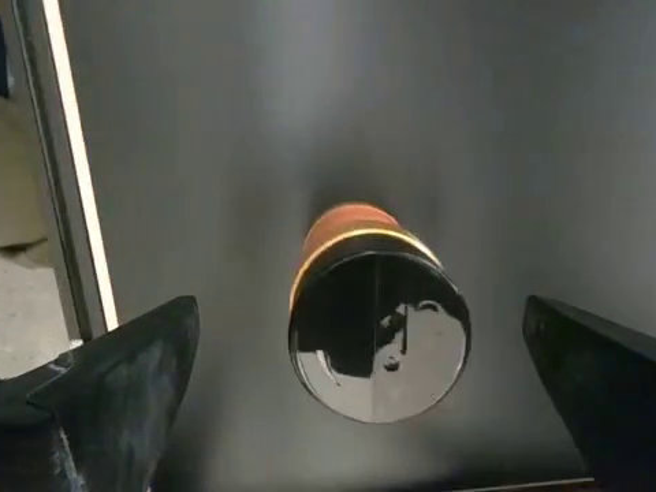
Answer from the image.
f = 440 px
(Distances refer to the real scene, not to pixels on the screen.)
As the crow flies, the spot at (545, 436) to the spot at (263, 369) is 15 cm.
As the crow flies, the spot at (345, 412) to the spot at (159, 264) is 15 cm.
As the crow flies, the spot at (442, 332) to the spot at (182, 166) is 16 cm.
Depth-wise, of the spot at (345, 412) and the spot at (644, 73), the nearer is the spot at (345, 412).
